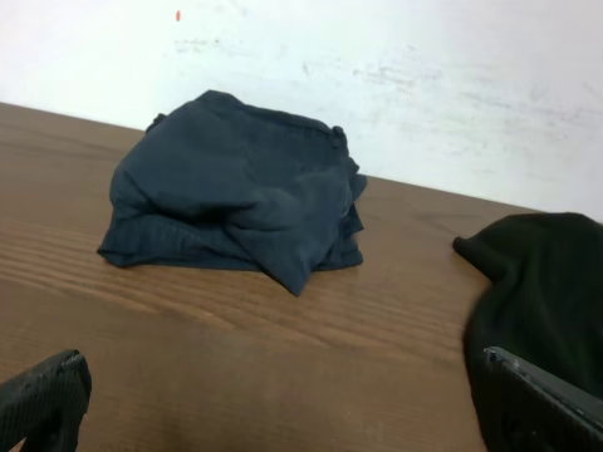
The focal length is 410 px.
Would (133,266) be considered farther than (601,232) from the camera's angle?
No

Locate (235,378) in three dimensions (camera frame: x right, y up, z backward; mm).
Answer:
(-45, -104, -277)

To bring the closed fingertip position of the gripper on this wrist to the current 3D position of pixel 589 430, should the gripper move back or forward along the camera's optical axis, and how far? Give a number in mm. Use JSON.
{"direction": "back", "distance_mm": 32}

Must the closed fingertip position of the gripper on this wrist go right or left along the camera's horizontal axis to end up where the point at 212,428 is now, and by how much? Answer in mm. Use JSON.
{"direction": "left", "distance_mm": 48}

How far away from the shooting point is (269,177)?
15.09 inches

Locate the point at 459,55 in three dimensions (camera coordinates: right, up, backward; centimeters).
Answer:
(20.1, 21.7, -52.7)

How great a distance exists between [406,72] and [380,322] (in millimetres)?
347

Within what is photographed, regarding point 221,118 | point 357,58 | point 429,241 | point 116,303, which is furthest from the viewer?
point 357,58

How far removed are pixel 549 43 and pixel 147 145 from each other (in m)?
0.497

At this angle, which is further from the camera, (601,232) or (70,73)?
(70,73)

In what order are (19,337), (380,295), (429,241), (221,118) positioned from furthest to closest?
(429,241) → (221,118) → (380,295) → (19,337)

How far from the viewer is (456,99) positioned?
556 mm

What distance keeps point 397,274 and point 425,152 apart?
24.8cm

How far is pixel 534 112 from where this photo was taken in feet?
1.835

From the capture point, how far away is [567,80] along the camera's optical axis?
1.762ft

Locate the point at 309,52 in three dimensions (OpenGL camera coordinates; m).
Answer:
(0.010, 0.227, -0.533)

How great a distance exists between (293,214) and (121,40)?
38.0cm

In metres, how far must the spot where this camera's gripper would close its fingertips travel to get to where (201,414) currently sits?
0.184

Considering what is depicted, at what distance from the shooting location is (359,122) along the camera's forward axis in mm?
579

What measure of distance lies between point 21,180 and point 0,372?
0.258m

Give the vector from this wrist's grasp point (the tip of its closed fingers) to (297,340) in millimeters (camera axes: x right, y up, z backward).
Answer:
(2, -55, -222)

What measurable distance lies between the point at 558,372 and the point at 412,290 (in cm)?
13.1

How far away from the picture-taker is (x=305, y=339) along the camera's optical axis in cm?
32.0

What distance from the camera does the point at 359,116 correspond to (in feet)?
1.884

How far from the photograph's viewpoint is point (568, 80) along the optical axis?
1.762 feet

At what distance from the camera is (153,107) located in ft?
1.901

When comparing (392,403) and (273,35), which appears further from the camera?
(273,35)
